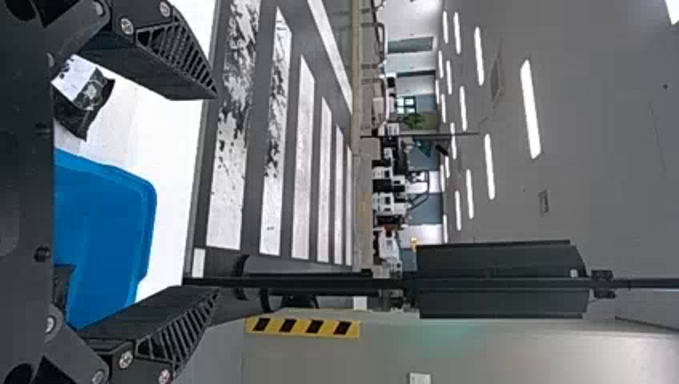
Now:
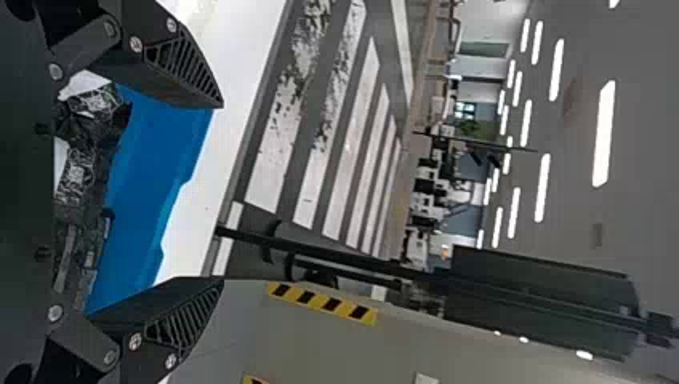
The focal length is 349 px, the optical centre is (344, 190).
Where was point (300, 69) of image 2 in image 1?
[236, 103]
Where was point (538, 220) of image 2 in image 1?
[492, 197]
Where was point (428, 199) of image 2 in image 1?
[388, 197]
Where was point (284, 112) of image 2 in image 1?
[229, 148]
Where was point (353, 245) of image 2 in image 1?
[324, 259]
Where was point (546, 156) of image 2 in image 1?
[487, 136]
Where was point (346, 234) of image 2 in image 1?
[316, 250]
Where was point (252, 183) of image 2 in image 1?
[210, 225]
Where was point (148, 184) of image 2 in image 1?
[105, 291]
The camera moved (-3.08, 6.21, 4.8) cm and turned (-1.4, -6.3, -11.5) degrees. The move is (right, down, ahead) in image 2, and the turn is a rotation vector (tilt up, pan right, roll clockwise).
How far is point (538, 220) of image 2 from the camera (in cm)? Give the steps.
Same point in image 1: (492, 197)
Lens distortion: small
With the camera's turn undone = (492, 197) rotated by (1.4, 6.3, 11.5) degrees = (535, 224)
Parallax in y = 224 - 220 = 4 px, too small to triangulate
Estimated depth ≈ 618.6 cm
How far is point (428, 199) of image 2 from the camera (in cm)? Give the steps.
Same point in image 1: (388, 197)
Lens distortion: small
With the camera's turn undone = (388, 197) rotated by (1.4, 6.3, 11.5) degrees = (426, 201)
Parallax in x = 426 - 428 = -2 px, too small to triangulate
Estimated depth ≈ 950.1 cm
